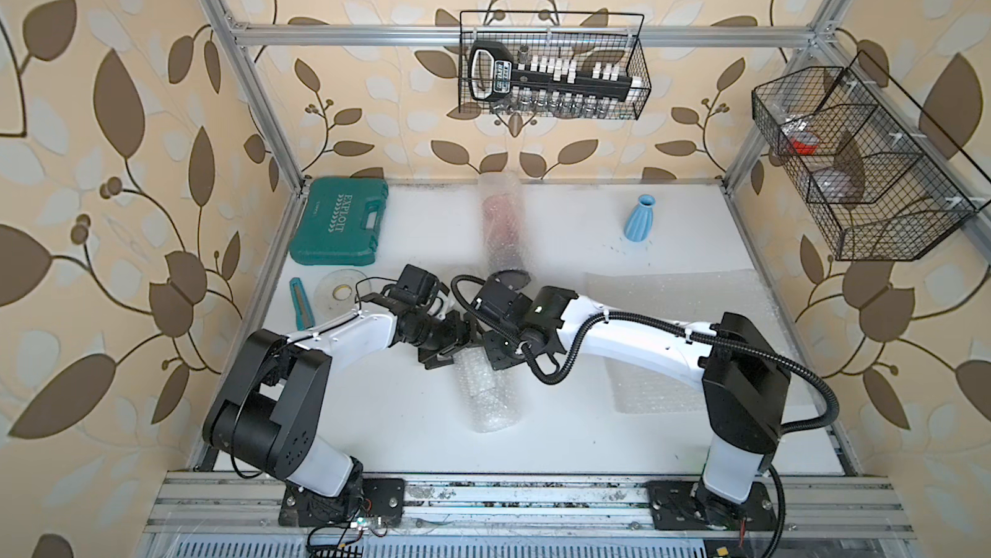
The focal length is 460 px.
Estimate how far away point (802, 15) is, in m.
0.912
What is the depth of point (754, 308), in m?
0.985
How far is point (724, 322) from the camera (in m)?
0.492
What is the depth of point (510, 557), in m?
0.713
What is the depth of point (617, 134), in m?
1.142
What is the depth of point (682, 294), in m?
1.011
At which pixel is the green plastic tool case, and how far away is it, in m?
(339, 221), 1.083 m
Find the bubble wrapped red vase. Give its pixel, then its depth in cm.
(503, 200), 105.9 cm
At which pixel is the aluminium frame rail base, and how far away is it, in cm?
(458, 539), 72.6 cm
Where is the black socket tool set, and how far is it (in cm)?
(541, 84), 86.2 cm
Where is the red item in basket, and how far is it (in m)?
(796, 147), 0.829 m
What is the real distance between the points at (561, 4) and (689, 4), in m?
0.252
